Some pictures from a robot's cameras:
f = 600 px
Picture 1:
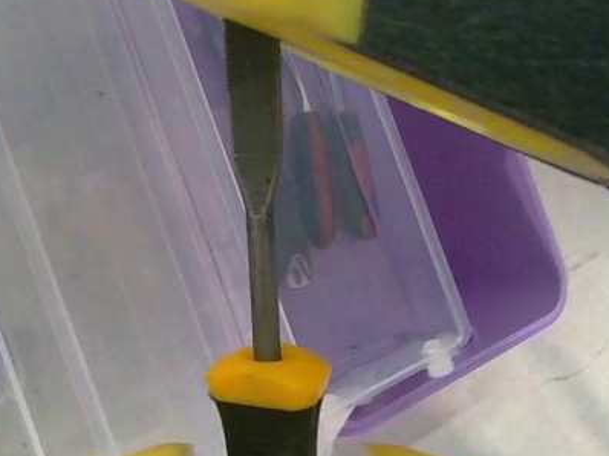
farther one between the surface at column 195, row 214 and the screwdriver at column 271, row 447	the surface at column 195, row 214
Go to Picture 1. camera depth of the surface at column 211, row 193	29 cm
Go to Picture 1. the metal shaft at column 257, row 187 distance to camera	8 cm
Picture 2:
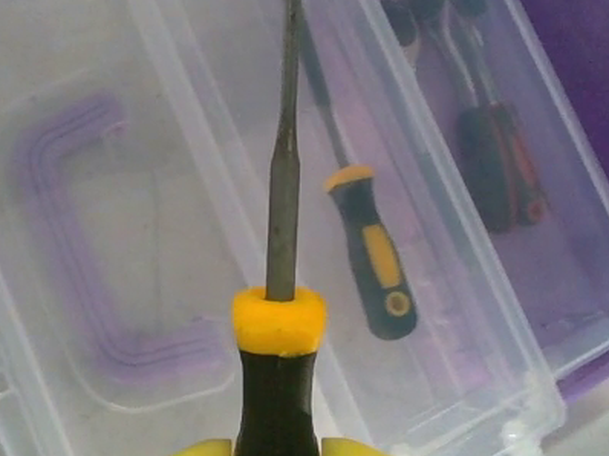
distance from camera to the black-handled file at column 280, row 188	8 cm
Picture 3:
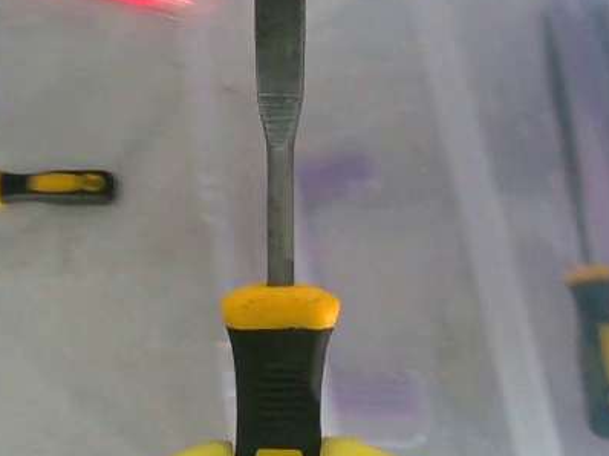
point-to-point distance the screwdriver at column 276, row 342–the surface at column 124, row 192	23 cm
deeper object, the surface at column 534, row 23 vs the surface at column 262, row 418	the surface at column 534, row 23
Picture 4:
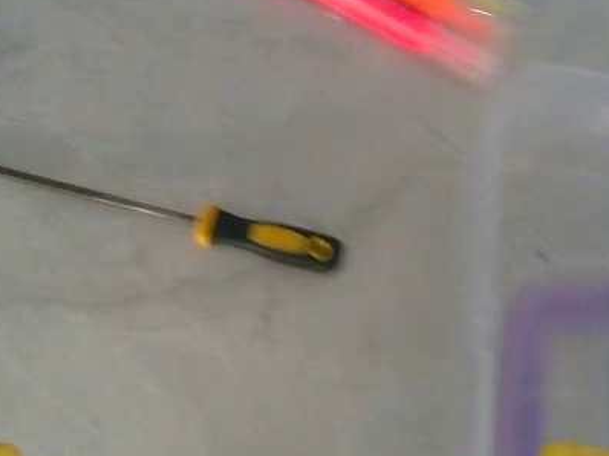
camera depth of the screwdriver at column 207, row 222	24 cm
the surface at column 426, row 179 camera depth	27 cm
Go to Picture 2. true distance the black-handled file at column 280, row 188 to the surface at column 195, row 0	26 cm
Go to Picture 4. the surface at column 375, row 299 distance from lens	26 cm
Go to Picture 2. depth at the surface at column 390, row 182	22 cm
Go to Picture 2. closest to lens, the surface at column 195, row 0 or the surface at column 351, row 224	the surface at column 351, row 224
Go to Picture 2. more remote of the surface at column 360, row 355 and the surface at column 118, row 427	the surface at column 360, row 355
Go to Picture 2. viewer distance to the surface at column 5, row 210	25 cm
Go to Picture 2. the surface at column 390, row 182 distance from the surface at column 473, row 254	6 cm
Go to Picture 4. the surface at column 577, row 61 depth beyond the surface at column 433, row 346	4 cm
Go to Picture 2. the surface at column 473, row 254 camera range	17 cm
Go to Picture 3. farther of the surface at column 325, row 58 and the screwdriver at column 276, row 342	the surface at column 325, row 58
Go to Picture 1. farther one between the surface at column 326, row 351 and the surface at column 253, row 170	the surface at column 326, row 351
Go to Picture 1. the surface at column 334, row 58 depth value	7 cm
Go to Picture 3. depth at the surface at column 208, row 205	30 cm
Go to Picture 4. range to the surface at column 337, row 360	25 cm
